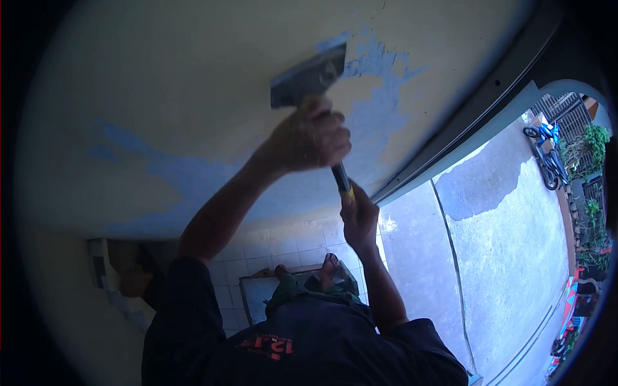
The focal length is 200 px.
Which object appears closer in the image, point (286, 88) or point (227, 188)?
point (286, 88)

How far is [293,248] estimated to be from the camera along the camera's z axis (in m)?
2.138

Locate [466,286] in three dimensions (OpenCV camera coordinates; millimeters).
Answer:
(2434, 1599, 2213)

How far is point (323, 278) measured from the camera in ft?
4.109

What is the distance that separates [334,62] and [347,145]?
4.18 inches

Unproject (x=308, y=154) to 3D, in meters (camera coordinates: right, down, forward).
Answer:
(-0.009, -0.038, 0.228)

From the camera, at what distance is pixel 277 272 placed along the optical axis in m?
1.375

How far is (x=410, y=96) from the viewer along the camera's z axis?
0.982ft

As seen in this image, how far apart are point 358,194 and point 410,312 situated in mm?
2693

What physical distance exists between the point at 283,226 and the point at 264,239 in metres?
0.300

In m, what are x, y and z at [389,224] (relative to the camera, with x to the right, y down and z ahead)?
(0.879, 0.437, 2.253)

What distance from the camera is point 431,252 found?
217.5 centimetres

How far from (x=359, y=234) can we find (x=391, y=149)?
0.306m

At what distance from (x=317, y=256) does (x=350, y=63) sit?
1990mm

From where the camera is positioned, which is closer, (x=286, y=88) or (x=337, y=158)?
(x=286, y=88)

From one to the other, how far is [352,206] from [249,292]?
1.501 meters

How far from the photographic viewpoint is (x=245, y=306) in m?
1.375

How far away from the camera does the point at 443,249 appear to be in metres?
2.202

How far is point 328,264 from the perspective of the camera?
52.66 inches

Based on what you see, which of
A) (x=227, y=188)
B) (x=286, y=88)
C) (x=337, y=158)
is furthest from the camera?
(x=227, y=188)

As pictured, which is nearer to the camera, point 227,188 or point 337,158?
point 337,158

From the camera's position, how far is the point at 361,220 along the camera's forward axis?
0.331 metres

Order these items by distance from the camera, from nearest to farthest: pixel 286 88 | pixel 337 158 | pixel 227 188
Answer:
pixel 286 88 < pixel 337 158 < pixel 227 188
